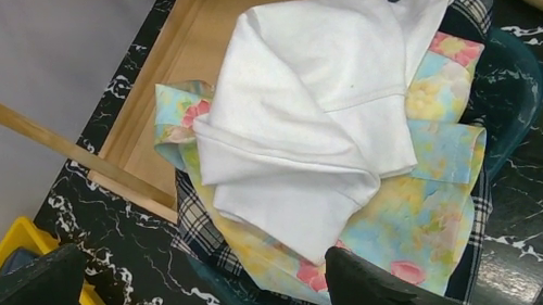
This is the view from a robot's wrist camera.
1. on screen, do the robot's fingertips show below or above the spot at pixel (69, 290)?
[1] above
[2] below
1
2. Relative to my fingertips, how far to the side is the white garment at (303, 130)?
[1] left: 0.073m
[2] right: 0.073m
2
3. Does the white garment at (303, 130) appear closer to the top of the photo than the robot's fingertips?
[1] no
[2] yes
2
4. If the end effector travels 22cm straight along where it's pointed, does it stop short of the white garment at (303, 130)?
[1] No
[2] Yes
1
